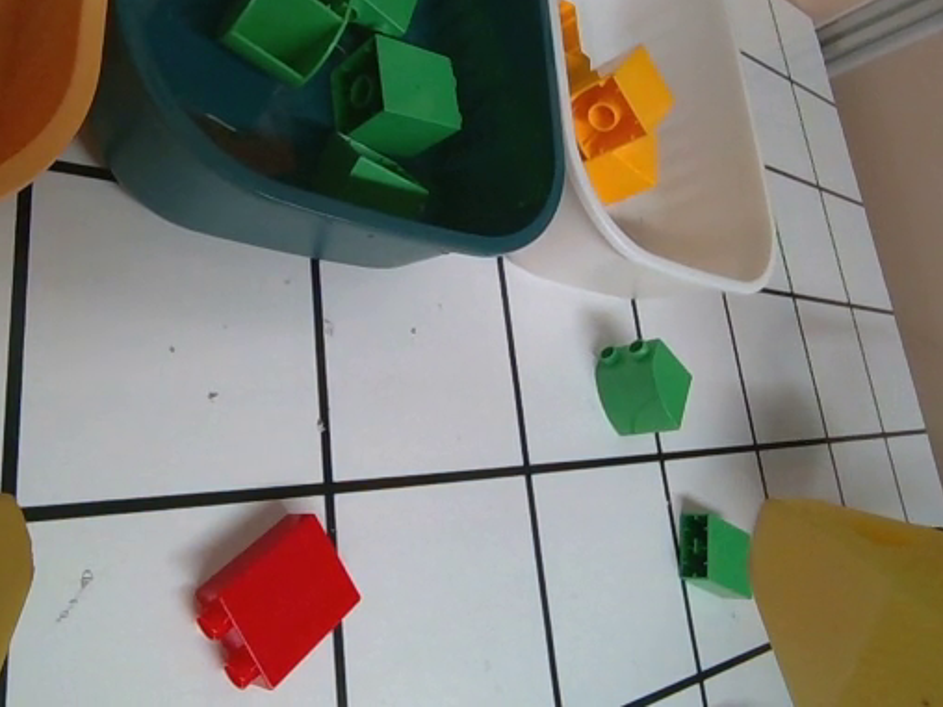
Does the green plastic block near x=645, y=383 have a width above 8 cm? Yes or no? No
Which horizontal direction must the green plastic block near x=645, y=383 itself travel to be centred in the picture? Left
